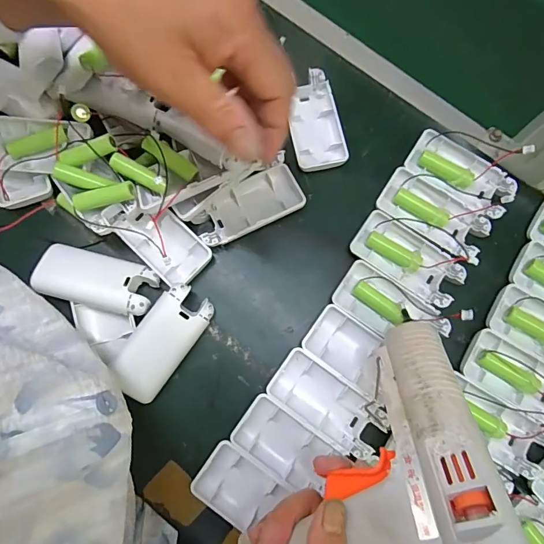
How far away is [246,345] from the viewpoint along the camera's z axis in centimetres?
33.9

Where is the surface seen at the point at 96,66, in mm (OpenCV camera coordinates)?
(-139, -163, 317)

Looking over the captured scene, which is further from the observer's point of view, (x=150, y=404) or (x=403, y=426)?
(x=150, y=404)

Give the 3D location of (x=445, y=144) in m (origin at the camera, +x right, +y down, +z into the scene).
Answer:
(0.155, -0.114, 0.360)

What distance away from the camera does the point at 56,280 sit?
323mm

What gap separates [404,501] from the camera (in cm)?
22.3

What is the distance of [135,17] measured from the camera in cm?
18.5

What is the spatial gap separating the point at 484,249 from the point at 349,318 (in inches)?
5.52

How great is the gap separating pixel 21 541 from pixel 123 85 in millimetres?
318

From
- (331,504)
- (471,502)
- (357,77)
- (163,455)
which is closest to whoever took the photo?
(471,502)

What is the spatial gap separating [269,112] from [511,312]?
0.259 metres

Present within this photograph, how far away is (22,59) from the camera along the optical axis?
0.362 meters

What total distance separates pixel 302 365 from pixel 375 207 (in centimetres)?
14.9

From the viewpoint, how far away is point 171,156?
0.326 m

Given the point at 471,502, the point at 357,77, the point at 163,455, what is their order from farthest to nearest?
the point at 357,77 → the point at 163,455 → the point at 471,502

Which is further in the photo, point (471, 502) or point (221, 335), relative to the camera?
point (221, 335)

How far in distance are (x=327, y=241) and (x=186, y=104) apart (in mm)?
182

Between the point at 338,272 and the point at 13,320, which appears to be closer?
the point at 13,320

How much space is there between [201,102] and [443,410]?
0.219 meters

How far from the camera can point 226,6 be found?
187mm

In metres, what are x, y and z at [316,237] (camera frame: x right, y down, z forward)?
(0.039, -0.031, 0.352)

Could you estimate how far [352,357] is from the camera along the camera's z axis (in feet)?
1.107

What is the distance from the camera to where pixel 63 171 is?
31.7cm
